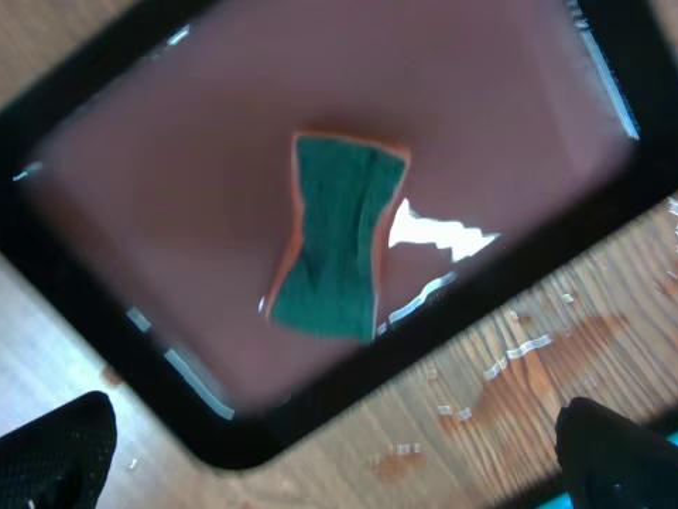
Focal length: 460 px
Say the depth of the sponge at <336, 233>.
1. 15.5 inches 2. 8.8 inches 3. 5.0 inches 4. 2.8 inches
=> 2
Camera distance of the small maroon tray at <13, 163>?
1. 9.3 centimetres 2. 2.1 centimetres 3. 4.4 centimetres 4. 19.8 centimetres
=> 4
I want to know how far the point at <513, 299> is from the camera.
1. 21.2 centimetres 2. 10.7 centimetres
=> 1
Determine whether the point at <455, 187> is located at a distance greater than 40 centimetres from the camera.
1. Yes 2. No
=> 2
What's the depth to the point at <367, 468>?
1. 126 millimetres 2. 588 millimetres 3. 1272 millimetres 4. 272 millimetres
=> 4
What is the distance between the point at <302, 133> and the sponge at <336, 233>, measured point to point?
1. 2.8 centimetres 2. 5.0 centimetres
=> 2
